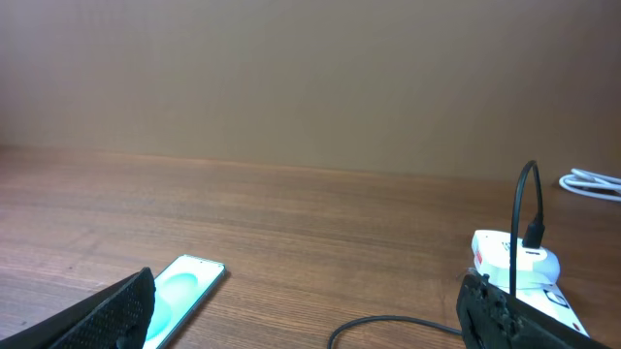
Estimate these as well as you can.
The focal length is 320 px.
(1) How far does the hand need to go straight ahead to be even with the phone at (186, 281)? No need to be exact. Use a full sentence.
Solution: Looking down the gripper's axis, the fingertips are behind the phone at (186, 281) by 20cm.
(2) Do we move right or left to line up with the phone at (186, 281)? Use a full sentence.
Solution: The side of the gripper that the phone at (186, 281) is on is the left.
